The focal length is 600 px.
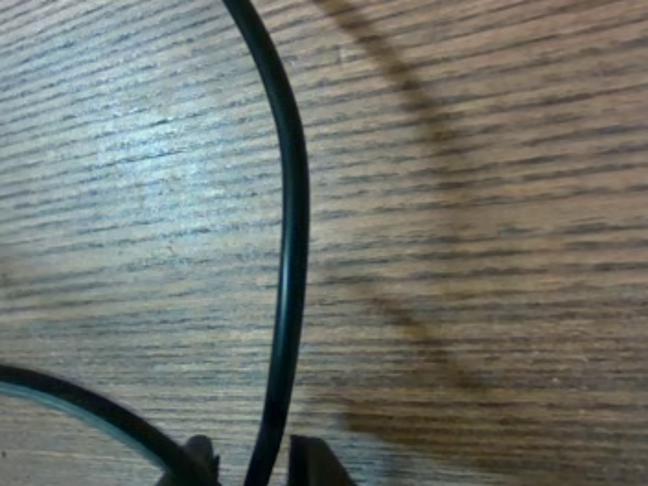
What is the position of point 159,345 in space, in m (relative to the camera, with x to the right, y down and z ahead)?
(-0.034, 0.021, 0.120)

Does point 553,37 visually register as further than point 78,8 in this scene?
No

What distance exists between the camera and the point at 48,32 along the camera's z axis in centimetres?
11.9

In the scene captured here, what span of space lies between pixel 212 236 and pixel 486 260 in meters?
0.05

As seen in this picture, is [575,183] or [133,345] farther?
[133,345]

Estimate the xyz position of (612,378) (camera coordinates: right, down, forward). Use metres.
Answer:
(0.043, 0.020, 0.094)

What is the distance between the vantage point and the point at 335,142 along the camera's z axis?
0.10m

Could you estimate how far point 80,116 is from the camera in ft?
0.39

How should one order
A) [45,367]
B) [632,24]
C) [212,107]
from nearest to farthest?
[632,24] < [212,107] < [45,367]

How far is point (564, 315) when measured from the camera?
9.5 centimetres

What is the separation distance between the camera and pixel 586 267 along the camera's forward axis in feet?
0.31

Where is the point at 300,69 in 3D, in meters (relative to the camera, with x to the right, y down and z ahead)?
(-0.004, -0.030, 0.103)

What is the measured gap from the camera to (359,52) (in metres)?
0.10

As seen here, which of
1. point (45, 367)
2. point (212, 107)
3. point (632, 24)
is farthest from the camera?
point (45, 367)

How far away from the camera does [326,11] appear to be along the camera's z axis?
0.330ft

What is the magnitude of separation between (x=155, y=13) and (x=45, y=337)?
7.5cm

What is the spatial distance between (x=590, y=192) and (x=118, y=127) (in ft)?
0.28

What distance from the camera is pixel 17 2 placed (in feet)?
0.40

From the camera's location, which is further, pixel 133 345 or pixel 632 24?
pixel 133 345

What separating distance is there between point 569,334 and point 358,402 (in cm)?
3.7

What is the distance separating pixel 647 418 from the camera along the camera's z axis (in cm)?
9.3
